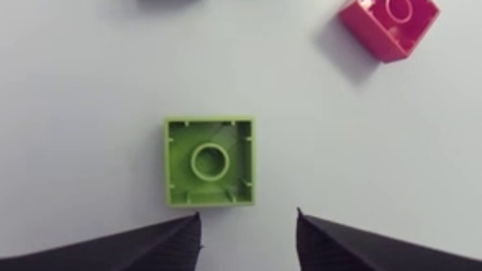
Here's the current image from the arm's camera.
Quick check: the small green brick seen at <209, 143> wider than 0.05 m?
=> No
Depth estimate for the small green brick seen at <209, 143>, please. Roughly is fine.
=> The camera is 0.14 m from the small green brick seen at <209, 143>.
